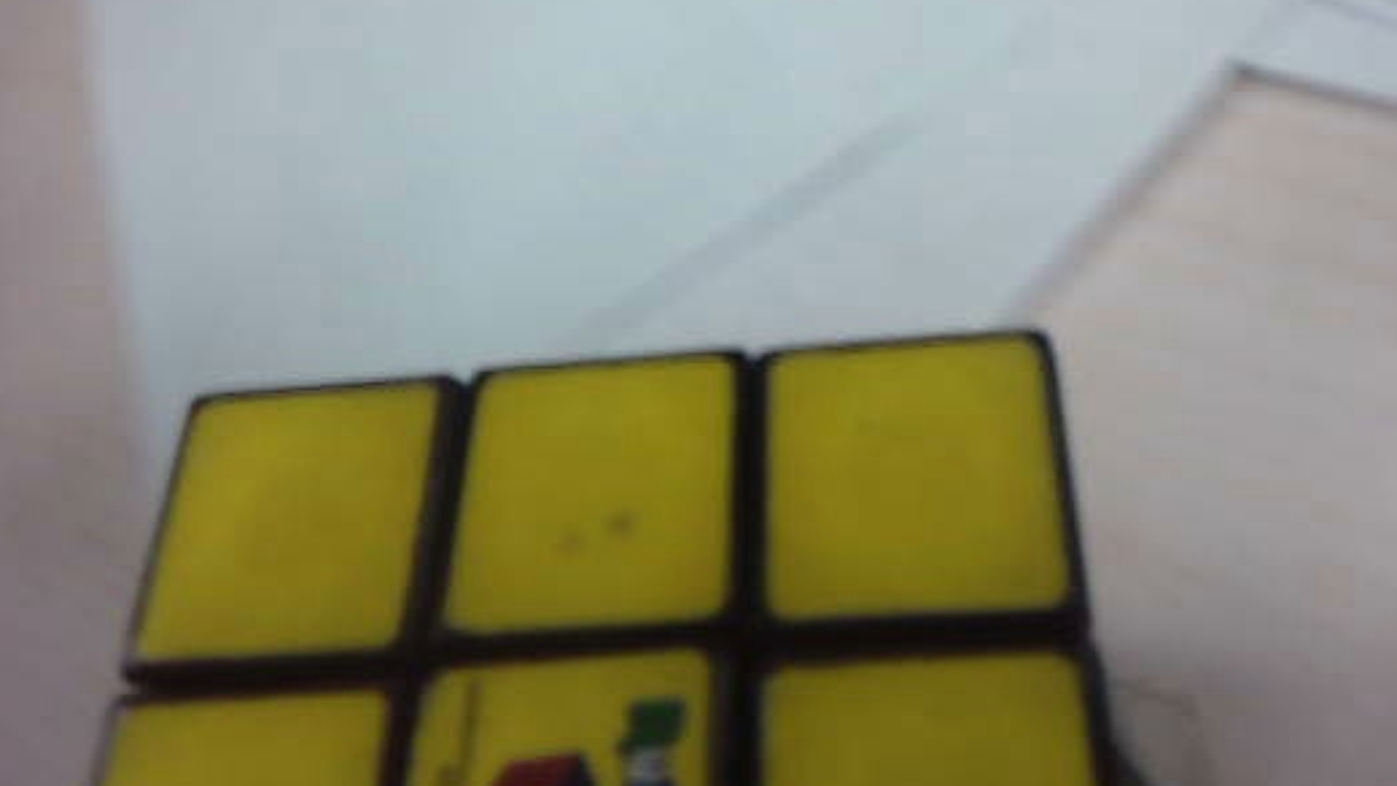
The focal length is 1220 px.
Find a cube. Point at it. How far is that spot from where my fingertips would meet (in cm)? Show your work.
Where the fingertips would meet: pixel (695, 736), depth ≈ 9.6 cm
Cube: pixel (916, 480), depth ≈ 7.1 cm
Ahead = object depth - fingertip depth = 7.1 - 9.6 = -2.5 cm
Right of the fingertips ≈ 1.5 cm
Down from the fingertips ≈ -2.4 cm
Distance = sqrt(ahead^2 + right^2 + down^2) = sqrt((-2.5)^2 + 1.5^2 + (-2.4)^2) = 3.8 cm
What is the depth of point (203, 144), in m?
0.238
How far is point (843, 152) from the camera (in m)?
0.177
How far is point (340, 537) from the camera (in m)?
0.073
